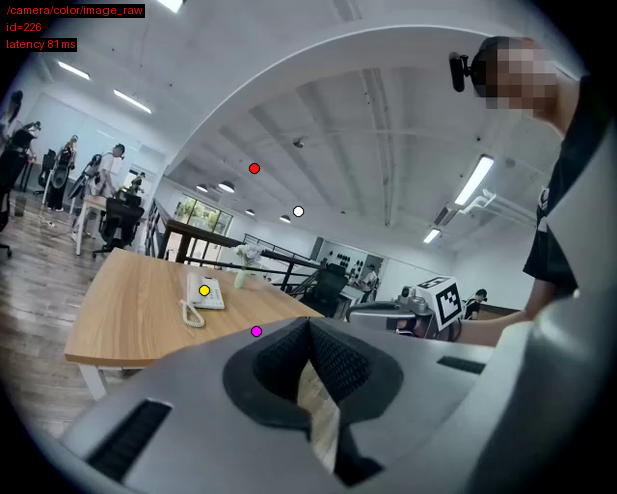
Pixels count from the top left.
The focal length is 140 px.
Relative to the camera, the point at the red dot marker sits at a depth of four hundred sixty-seven centimetres.
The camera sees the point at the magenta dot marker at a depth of eight centimetres.
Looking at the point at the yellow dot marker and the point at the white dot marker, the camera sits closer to the point at the yellow dot marker.
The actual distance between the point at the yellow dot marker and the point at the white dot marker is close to six hundred twenty-eight centimetres.
